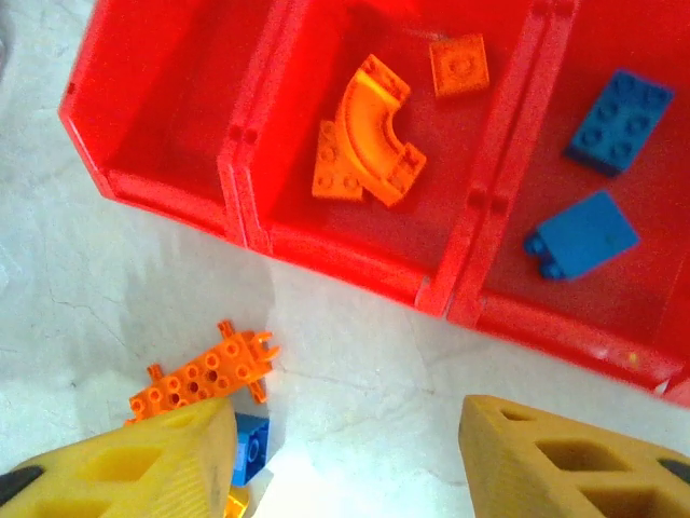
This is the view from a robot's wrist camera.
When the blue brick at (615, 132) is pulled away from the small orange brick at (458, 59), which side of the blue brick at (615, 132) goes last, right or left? left
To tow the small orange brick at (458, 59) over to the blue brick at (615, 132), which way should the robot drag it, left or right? right
